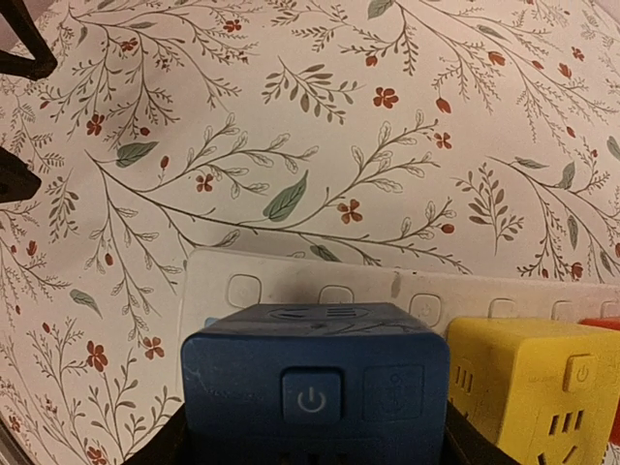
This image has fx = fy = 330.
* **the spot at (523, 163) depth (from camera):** 19 cm
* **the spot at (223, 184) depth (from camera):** 19 cm
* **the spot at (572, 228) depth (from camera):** 18 cm
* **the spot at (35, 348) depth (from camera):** 17 cm
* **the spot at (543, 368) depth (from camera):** 8 cm
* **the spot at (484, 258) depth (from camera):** 18 cm
